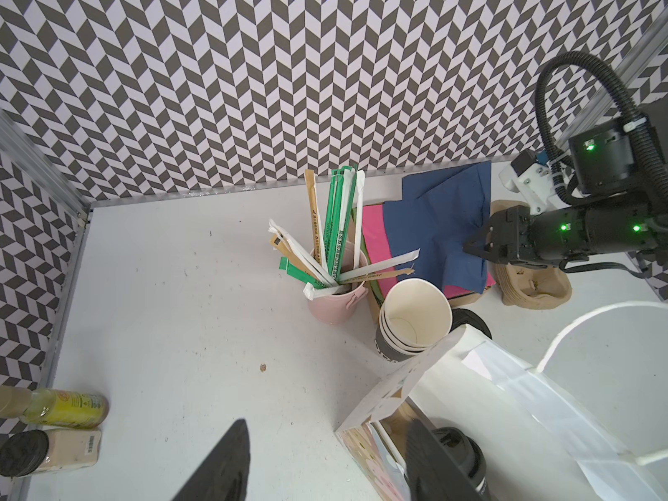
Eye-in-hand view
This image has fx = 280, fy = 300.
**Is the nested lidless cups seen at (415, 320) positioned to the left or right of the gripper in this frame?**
right

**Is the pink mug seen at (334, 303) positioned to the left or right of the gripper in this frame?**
right

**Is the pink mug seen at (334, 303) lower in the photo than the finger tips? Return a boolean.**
false

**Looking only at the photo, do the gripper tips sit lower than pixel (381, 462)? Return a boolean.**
false

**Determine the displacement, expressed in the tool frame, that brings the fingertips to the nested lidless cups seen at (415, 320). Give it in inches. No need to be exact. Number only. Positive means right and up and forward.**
(6, -7, 11)

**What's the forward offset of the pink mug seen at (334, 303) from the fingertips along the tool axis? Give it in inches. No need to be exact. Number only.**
12

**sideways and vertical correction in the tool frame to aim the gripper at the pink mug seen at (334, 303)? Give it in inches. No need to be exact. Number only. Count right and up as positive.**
(1, -6)

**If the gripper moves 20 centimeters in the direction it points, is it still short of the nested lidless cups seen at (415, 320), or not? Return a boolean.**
true

